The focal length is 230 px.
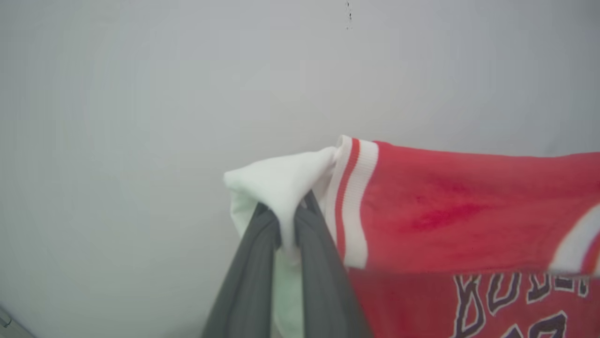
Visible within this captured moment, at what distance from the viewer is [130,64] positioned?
0.28 meters

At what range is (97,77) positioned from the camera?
27.4cm

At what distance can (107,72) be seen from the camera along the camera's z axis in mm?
276
